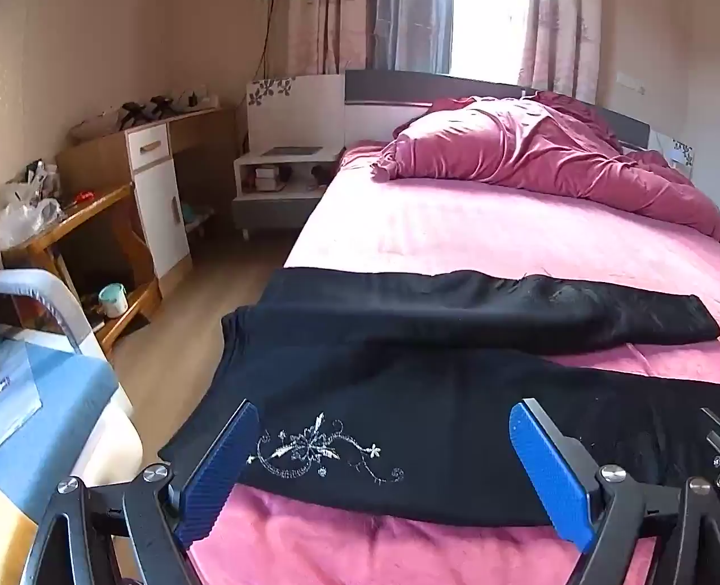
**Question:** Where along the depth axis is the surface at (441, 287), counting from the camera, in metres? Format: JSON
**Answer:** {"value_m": 0.497}

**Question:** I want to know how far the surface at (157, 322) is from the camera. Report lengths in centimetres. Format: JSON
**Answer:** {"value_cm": 121.9}

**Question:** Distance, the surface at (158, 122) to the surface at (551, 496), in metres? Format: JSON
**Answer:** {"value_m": 1.636}

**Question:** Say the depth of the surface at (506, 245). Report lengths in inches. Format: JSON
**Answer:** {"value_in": 26.5}

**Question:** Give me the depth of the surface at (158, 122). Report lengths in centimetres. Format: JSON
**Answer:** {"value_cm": 117.3}

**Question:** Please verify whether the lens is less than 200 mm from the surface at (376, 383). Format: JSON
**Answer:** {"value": false}

